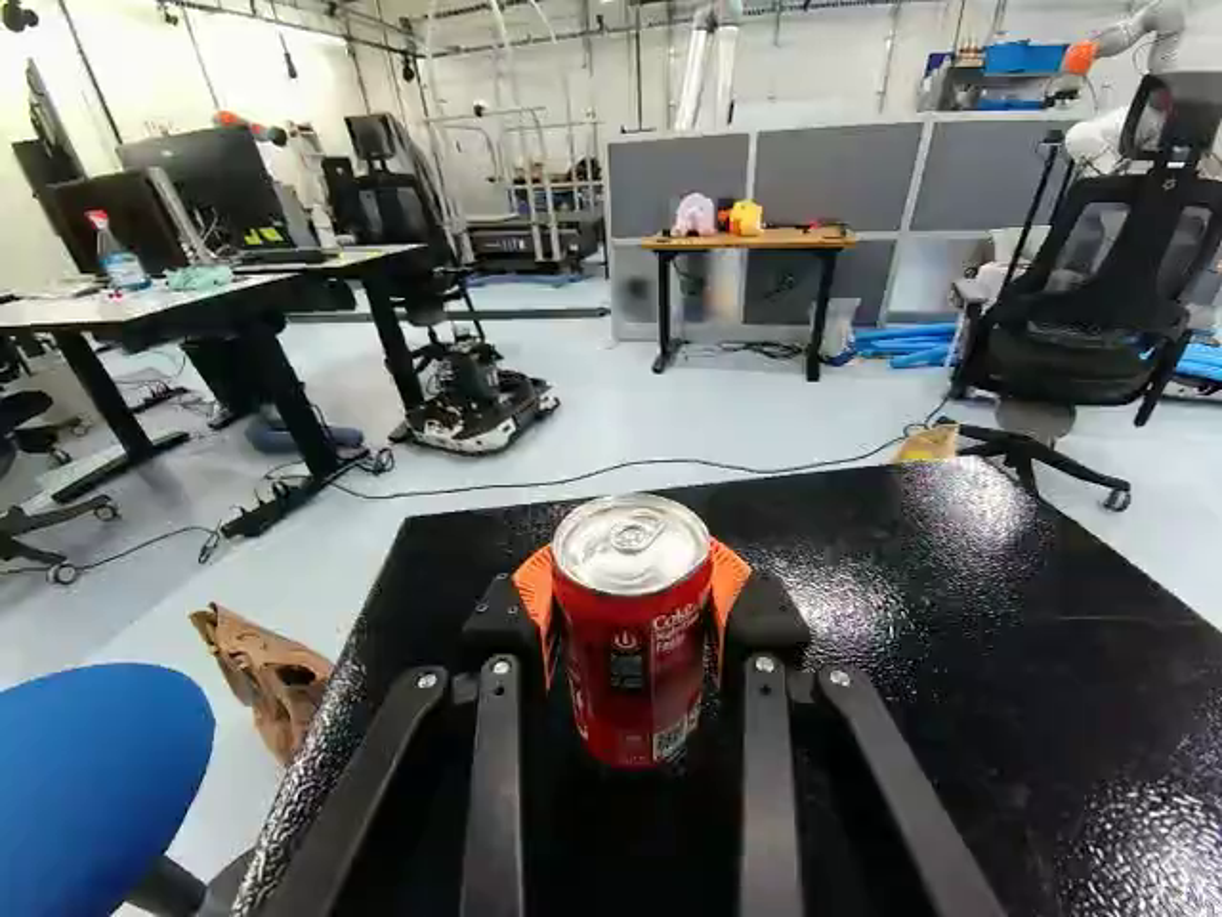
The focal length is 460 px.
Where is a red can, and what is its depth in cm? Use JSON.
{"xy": [634, 562], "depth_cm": 14.9}
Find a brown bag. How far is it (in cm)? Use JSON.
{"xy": [277, 677], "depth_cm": 78.3}
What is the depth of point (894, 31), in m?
5.48
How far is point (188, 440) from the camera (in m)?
2.30
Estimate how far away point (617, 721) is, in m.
0.17
